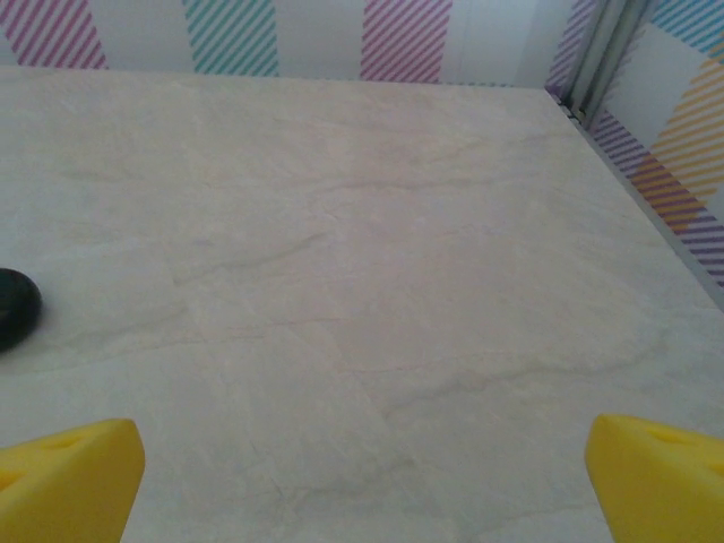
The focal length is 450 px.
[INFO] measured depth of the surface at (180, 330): 22.9 centimeters
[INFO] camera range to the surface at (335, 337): 23.4 centimeters
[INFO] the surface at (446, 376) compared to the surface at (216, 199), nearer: the surface at (446, 376)
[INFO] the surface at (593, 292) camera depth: 27.0 centimeters
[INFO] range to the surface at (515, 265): 28.2 centimeters
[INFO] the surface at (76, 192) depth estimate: 30.3 centimeters
